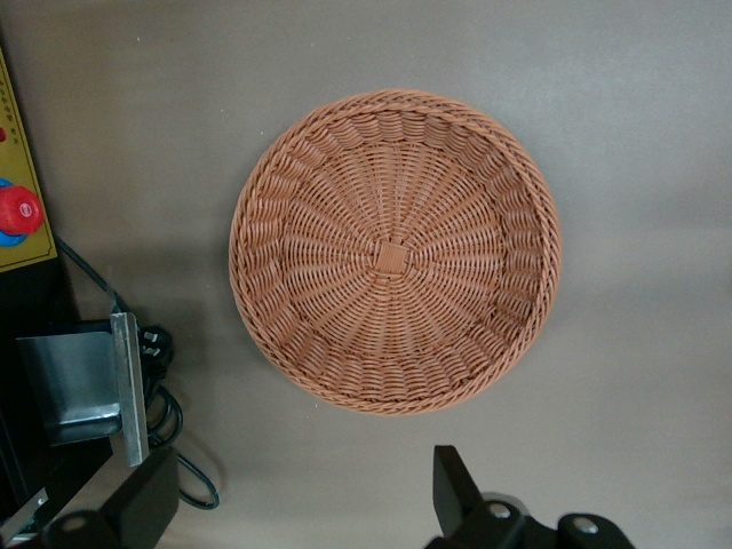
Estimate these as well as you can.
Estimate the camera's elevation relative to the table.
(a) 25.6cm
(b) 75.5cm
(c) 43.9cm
c
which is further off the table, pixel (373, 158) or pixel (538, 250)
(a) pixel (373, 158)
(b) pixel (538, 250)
b
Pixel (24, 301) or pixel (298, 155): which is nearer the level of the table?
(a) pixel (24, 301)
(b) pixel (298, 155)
b
